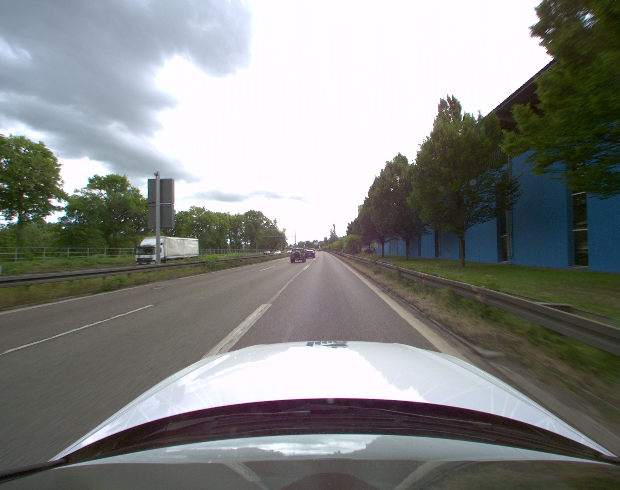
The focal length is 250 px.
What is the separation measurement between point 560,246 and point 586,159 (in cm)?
1062

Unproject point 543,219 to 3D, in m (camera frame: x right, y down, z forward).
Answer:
(16.46, -1.77, 16.81)

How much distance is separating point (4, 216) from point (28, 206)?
485cm

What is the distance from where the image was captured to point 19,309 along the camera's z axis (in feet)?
24.8

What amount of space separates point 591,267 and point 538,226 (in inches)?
177

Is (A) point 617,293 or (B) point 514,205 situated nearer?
(A) point 617,293

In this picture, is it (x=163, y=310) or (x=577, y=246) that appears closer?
(x=163, y=310)

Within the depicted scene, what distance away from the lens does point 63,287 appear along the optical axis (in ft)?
31.5

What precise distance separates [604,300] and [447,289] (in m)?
4.41

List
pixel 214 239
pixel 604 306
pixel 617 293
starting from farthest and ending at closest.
pixel 214 239, pixel 617 293, pixel 604 306

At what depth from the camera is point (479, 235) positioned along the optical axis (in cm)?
2428

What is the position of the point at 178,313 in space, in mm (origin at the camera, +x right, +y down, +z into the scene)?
(-3203, 1657, 6377)

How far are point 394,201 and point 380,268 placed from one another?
17663mm

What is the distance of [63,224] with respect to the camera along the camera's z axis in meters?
31.1

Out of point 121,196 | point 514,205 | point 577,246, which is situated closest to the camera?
point 577,246

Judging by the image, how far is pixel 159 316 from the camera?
20.2 ft

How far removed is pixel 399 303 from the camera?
21.9 feet

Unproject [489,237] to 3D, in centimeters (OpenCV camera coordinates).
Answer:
(1689, -65, 2272)

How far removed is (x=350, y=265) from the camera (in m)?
20.9

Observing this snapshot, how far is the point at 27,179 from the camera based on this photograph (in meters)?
25.1

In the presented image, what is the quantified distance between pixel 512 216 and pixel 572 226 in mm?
4779

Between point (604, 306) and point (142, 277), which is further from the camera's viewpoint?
point (142, 277)

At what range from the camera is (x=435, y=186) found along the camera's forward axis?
15.9 meters
